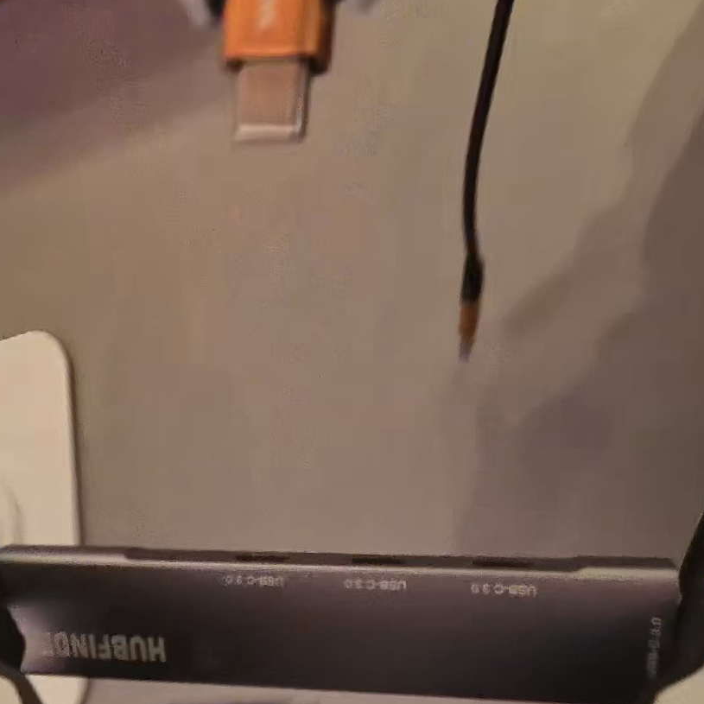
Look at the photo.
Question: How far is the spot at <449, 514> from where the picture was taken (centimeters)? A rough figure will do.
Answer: About 30 cm

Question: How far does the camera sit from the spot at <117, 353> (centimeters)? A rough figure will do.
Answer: About 40 cm

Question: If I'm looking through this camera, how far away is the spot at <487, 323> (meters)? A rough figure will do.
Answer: About 0.31 m

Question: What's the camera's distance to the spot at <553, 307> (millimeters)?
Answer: About 305 mm

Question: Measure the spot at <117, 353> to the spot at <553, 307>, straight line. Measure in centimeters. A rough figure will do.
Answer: About 23 cm

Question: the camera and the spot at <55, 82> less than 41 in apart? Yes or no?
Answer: Yes

